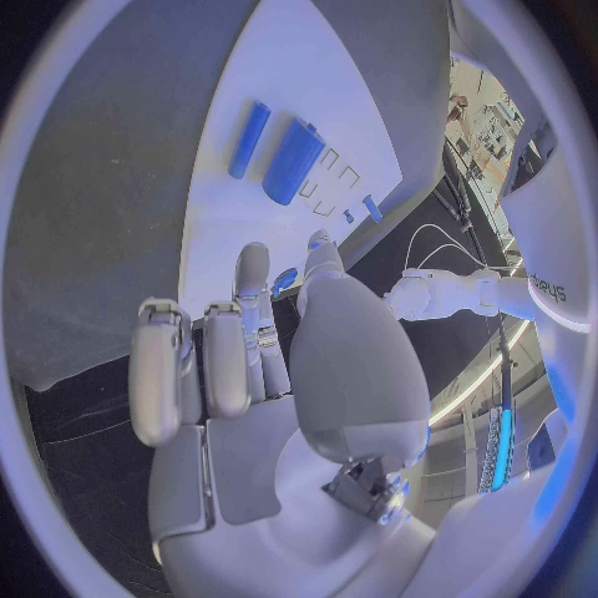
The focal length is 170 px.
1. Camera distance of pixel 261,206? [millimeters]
Pixel 261,206 sits about 179 millimeters away.
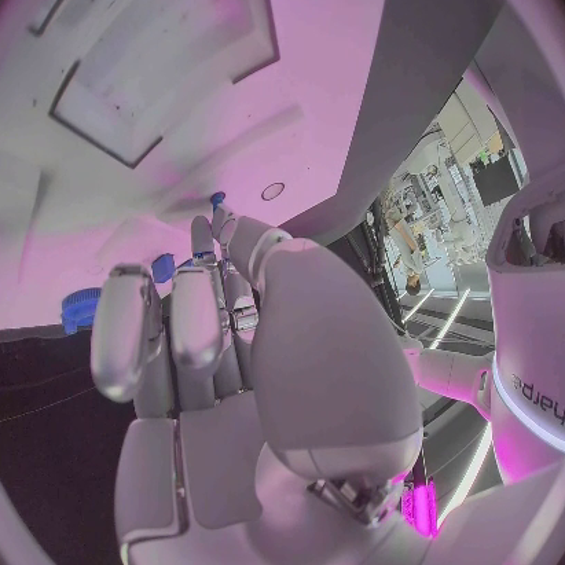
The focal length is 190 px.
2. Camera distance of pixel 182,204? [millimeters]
Pixel 182,204 sits about 115 millimeters away.
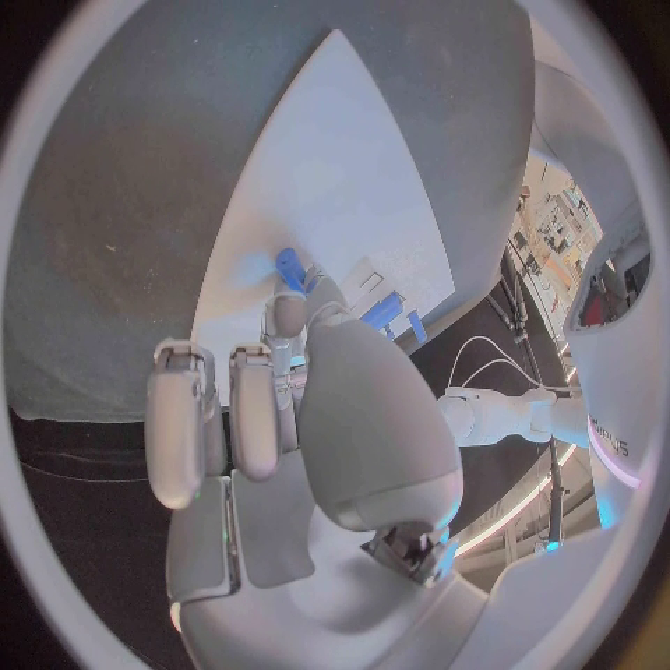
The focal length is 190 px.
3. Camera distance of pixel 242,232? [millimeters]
Pixel 242,232 sits about 93 millimeters away.
